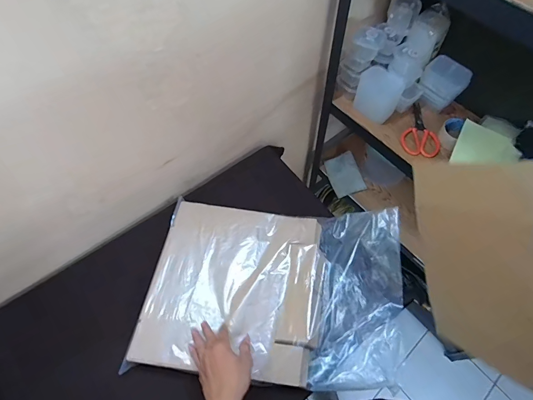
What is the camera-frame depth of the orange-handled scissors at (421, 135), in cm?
94.8
